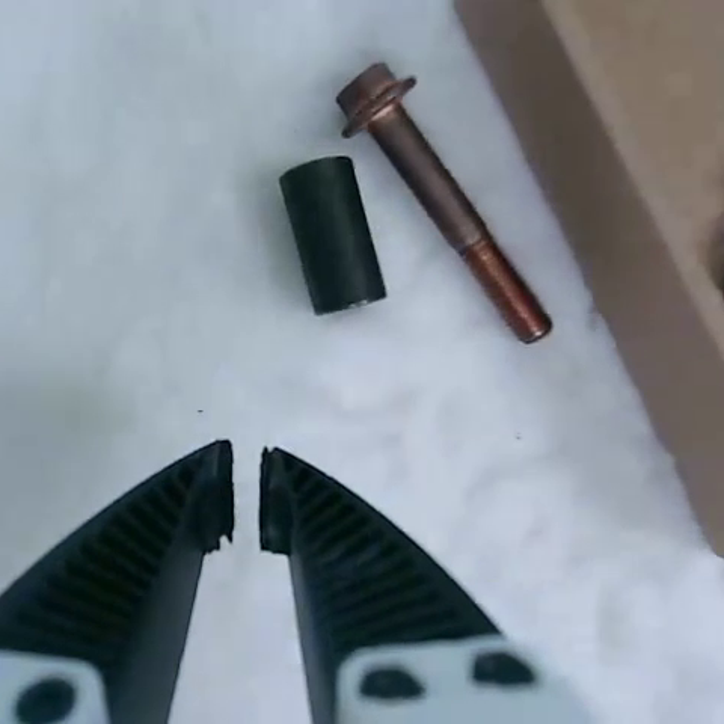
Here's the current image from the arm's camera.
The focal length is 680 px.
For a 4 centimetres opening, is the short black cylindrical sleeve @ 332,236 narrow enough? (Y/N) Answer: Y
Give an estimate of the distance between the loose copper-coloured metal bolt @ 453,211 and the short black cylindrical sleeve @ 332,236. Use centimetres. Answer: I get 3.2 centimetres.
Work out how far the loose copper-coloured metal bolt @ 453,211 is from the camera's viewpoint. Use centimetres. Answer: 16.7 centimetres from the camera.
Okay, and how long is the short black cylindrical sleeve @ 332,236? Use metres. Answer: It measures roughly 0.035 metres.
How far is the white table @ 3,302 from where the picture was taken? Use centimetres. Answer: I'd say 17.0 centimetres.
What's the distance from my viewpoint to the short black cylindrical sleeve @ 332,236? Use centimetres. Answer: The short black cylindrical sleeve @ 332,236 sits about 16.0 centimetres away.
